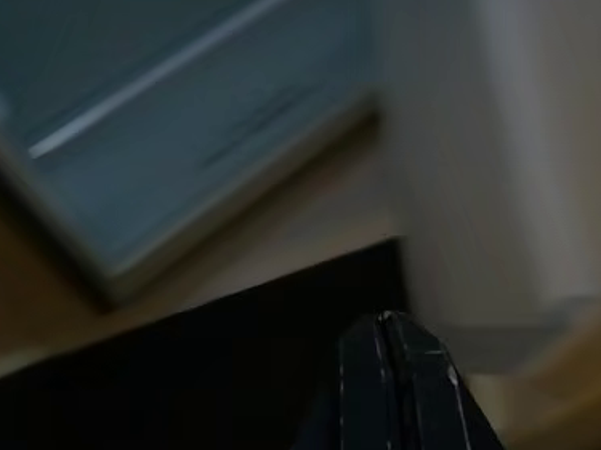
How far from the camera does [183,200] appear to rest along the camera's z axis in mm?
654

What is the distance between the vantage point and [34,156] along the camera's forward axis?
0.485 meters

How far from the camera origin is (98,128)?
50.9 cm

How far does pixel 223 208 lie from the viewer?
0.714 metres

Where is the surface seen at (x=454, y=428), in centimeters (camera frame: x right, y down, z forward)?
(1.8, 2.4, 7.3)

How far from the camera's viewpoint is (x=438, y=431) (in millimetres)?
73

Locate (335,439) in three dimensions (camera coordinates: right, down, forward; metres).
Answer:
(0.004, 0.025, 0.074)

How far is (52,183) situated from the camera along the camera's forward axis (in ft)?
1.683

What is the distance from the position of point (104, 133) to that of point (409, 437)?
0.483 m

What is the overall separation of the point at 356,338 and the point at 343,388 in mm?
11

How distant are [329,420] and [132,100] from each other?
0.472 metres

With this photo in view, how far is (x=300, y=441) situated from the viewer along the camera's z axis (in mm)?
78

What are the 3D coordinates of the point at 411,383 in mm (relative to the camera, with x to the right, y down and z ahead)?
(14, 20, 80)

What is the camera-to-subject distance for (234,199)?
71.6 centimetres

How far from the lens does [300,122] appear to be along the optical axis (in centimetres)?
69.0
